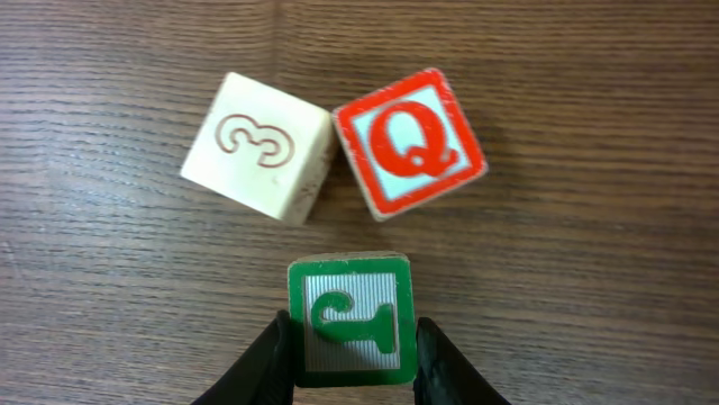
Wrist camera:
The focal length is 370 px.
To bring the red-lettered block @ 416,156 to the plain pale block @ 263,150, is the motion to the right or to the left in the image?
left
Is the green-marked block @ 351,287 farther than 3.6 centimeters from the gripper's fingertips by straight-line distance?
no
Using the plain pale block @ 263,150 as the origin, is the green-marked block @ 351,287 up or down along the image's vertical axis?
down
